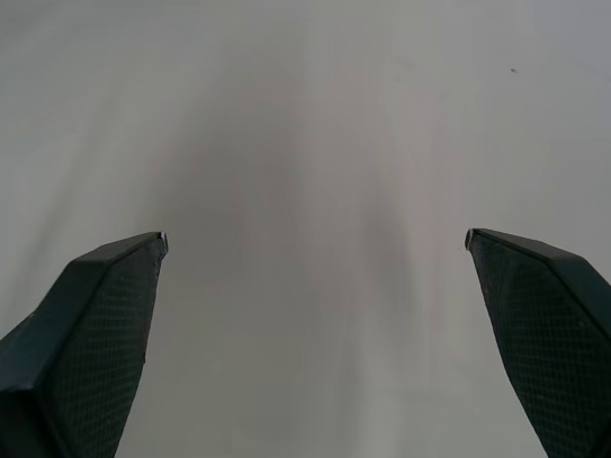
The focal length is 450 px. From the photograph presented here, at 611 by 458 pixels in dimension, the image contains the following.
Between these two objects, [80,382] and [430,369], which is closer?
[80,382]

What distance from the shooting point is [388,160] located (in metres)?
0.21

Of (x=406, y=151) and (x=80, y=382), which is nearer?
(x=80, y=382)

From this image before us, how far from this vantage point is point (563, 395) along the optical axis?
6.9cm

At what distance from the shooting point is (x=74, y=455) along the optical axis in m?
0.06

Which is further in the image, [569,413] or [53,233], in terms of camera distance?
[53,233]

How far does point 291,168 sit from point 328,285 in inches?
2.49

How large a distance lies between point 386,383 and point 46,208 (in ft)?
0.50

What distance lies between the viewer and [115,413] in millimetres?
72

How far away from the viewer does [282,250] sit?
17.5cm

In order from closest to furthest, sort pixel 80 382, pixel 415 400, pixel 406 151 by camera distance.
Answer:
pixel 80 382
pixel 415 400
pixel 406 151

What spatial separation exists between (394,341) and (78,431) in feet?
0.37

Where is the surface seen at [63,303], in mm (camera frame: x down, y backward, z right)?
(11, -64, -35)

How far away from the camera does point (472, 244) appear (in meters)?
0.10

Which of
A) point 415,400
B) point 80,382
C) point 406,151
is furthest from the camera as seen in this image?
point 406,151

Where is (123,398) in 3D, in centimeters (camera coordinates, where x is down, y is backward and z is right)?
(2.9, -7.5, -3.1)

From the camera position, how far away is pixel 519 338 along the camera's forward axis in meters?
0.08

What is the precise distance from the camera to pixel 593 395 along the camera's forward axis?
63 millimetres

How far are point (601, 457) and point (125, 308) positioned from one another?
0.08 m

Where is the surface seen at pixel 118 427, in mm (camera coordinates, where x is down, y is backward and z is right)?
(33, -73, -31)

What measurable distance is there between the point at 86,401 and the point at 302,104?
196mm

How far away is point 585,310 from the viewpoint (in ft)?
0.21
